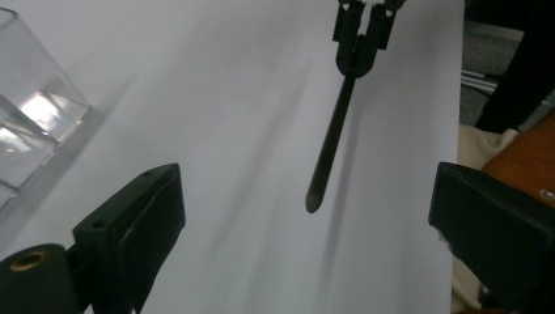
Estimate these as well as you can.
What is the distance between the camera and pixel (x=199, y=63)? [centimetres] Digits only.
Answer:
27.5
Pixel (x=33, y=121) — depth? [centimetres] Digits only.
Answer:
19.5
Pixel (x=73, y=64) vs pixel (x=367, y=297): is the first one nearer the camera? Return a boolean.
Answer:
false
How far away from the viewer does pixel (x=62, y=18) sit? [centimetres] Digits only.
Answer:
29.9
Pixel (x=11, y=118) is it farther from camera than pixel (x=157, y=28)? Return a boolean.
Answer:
false
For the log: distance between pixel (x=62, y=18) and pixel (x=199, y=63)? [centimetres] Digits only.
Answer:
16.5
